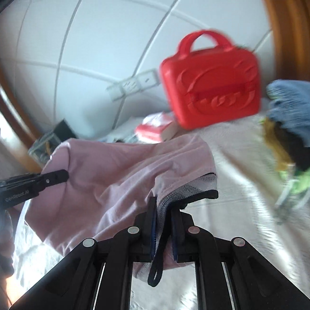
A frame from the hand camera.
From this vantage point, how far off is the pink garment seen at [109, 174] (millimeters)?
~160 mm
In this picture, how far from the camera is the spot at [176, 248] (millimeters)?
~61 mm
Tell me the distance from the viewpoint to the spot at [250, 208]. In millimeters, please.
~236 mm
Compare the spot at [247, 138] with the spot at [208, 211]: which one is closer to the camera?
The spot at [208, 211]
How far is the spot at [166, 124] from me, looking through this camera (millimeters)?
~448 mm
